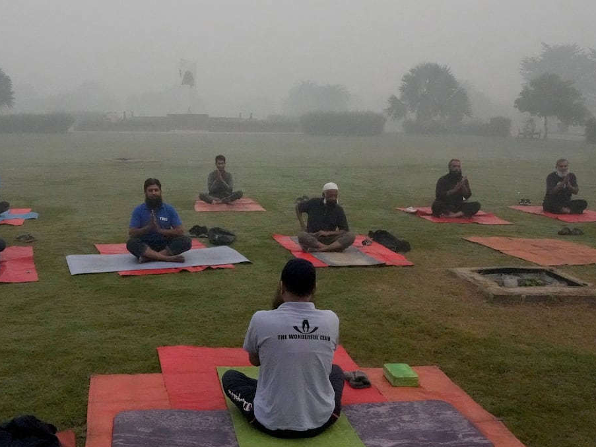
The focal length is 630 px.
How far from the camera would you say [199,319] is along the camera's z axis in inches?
272

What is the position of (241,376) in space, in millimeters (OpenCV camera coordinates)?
(-449, 1205, 4893)

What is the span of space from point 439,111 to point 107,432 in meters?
66.6

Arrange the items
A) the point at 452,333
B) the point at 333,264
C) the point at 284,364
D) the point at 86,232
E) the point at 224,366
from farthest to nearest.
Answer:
1. the point at 86,232
2. the point at 333,264
3. the point at 452,333
4. the point at 224,366
5. the point at 284,364

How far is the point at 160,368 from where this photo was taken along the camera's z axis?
556cm

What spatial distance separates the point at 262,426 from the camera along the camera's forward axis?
443 centimetres

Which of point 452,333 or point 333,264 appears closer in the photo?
point 452,333

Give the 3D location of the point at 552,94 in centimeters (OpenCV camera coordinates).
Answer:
(1990, -1011, 5398)

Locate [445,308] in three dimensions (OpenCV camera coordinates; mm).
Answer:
(1738, 1028, 7766)

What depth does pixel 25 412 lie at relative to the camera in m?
4.56

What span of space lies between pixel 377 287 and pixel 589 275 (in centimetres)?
327

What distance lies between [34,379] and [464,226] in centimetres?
965

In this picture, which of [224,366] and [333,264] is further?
[333,264]

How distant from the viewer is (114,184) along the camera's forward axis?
60.2 ft

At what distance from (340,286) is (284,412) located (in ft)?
13.9

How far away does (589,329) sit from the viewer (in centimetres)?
730

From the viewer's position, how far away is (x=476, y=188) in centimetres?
1945

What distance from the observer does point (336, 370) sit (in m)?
4.81

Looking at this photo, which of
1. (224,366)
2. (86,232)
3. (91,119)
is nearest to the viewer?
(224,366)

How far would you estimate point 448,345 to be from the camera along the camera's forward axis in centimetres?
660

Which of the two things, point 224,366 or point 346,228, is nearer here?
point 224,366

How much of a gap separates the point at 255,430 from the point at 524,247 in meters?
7.75

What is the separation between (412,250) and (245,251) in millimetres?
2784
